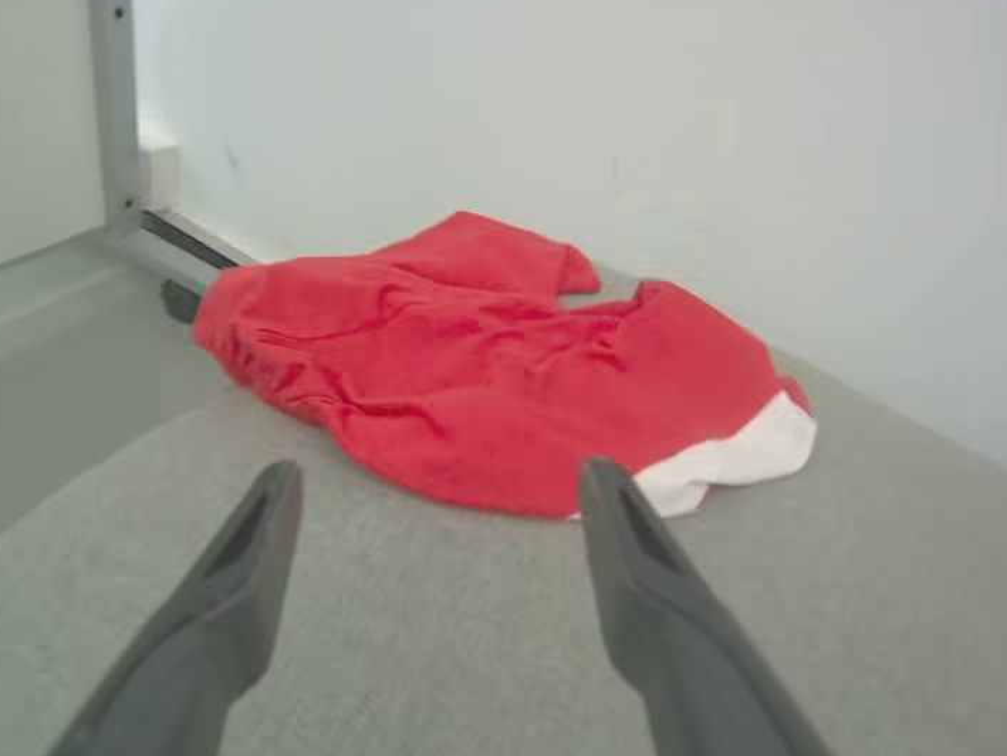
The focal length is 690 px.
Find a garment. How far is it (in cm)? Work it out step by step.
Pixel: (490, 373)
Opposite edges: (221, 275), (793, 474)
Apparent span = sqrt((793 - 221)^2 + (474 - 275)^2) = 606 px
Physical span ≈ 31.1 cm
Depth = focal length * physical span / apparent span = 690 * 31.1 / 606 = 35.4 cm
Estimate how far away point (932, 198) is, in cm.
52.0
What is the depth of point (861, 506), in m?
0.349
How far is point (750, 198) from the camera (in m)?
0.583
